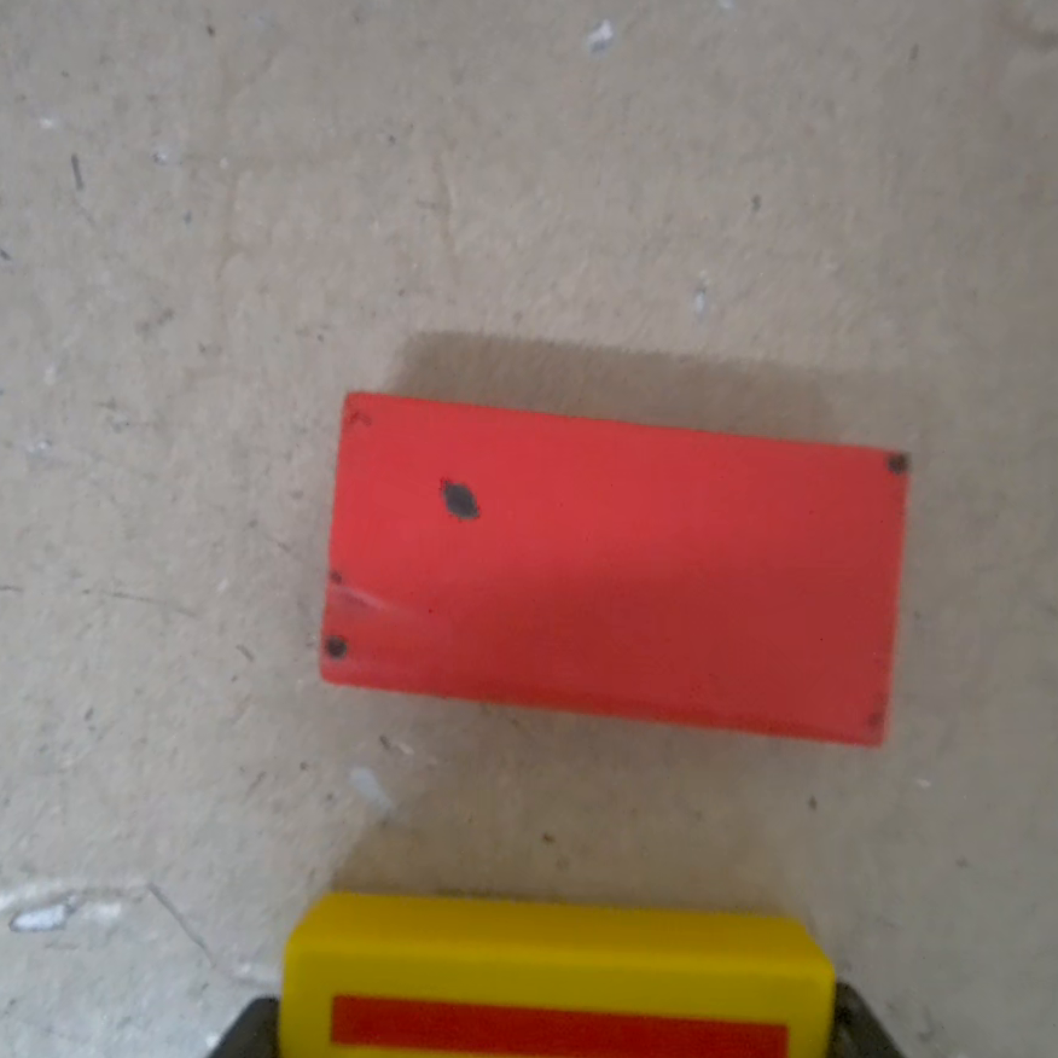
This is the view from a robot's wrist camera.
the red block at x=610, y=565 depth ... 8 centimetres
